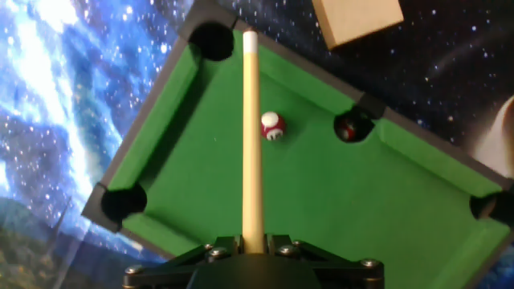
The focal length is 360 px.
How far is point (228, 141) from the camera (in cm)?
33.4
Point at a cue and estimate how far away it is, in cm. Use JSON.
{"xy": [252, 155], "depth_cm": 18.2}
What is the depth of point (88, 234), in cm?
41.9
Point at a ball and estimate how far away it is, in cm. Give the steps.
Location: (271, 120)
Edge pixels: (273, 111), (273, 140)
Apparent span = 140 - 111 = 29 px
Actual span ≈ 2.4 cm
Distance = focal length * actual span / apparent span = 360 * 2.4 / 29 = 29.8 cm
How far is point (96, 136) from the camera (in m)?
0.395
